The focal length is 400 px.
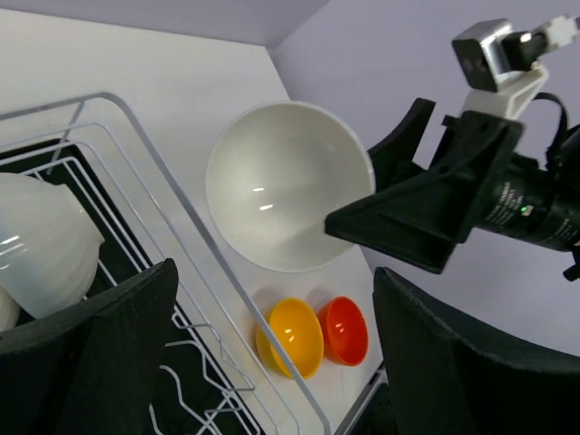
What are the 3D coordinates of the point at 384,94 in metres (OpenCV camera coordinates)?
(0.191, -0.249, 0.805)

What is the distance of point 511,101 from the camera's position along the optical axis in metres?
0.262

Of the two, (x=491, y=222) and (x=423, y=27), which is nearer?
(x=491, y=222)

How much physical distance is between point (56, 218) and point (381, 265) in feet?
2.417

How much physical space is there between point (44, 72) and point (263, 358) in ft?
1.472

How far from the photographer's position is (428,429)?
3.45 inches

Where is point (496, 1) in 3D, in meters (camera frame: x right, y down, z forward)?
(0.347, -0.364, 0.667)

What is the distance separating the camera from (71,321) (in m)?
0.088

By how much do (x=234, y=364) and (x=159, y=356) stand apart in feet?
1.370

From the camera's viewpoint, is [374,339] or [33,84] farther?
[374,339]

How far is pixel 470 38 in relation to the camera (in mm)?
271

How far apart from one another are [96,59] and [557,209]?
0.554 m

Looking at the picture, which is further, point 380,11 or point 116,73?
point 380,11

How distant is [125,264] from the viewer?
399 millimetres

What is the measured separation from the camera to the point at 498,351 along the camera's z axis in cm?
7.1

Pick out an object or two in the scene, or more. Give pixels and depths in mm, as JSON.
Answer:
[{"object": "held bowl", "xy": [283, 183], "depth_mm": 303}]

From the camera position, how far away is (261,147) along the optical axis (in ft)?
0.941

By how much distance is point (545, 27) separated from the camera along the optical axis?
0.249 meters
